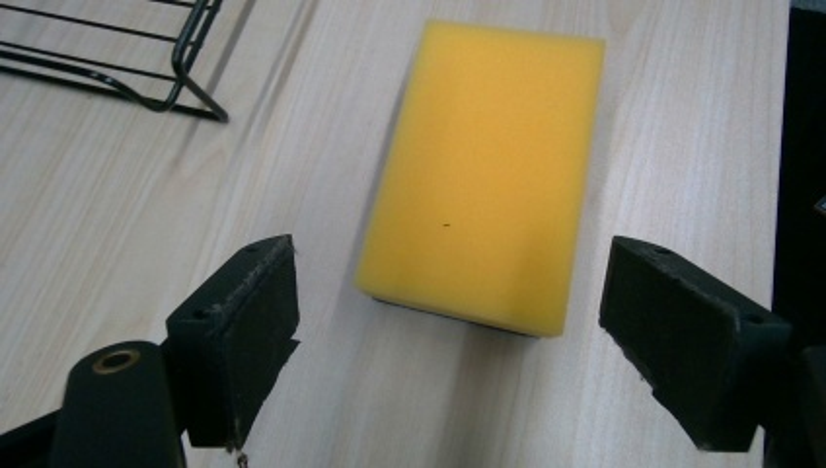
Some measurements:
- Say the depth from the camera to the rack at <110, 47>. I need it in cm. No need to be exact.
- 22 cm.
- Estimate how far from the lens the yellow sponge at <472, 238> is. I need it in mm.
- 140 mm.
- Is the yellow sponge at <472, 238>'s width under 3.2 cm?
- No.
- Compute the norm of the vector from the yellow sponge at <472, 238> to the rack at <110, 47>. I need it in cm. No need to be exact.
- 22 cm.
